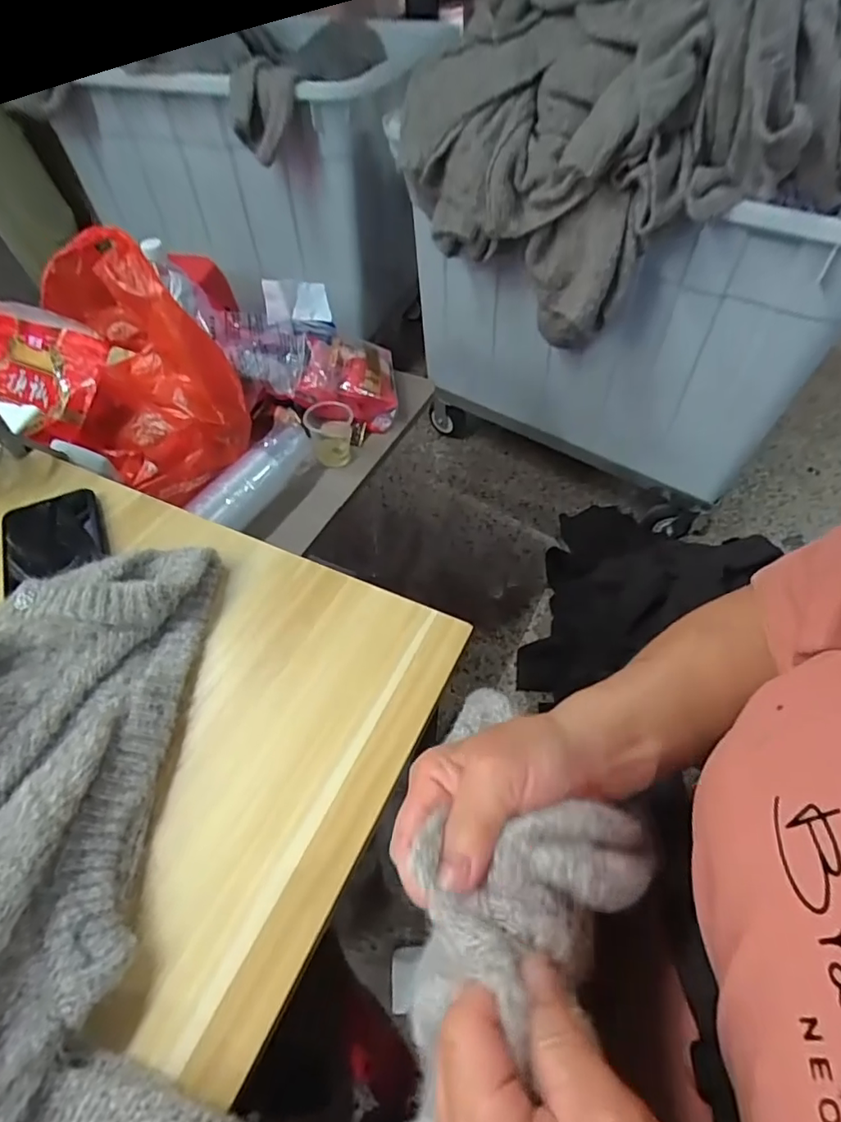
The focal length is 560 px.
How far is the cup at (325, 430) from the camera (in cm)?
80.2
